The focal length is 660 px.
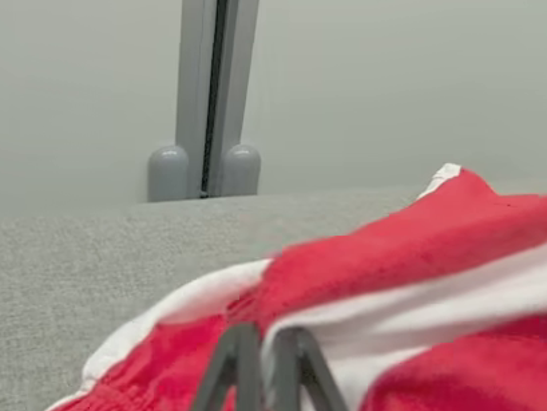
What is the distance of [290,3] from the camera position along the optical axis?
1.977ft

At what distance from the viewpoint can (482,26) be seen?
2.231ft

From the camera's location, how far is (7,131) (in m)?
0.572

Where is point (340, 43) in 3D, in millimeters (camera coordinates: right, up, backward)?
(62, 149, -639)

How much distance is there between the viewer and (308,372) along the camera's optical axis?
93mm

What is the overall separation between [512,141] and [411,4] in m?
0.232

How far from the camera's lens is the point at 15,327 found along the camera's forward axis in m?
0.218

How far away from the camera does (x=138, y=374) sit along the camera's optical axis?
0.149 metres

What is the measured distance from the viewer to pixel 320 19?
62.0 cm

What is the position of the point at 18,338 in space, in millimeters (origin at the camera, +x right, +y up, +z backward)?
(-84, -44, -213)

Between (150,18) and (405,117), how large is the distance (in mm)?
284

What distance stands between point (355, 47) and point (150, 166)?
0.224 metres

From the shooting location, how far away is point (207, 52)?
1.991 ft

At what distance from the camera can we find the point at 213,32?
601mm

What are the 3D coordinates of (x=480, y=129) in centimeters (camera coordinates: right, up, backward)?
(23.1, 8.3, -75.0)
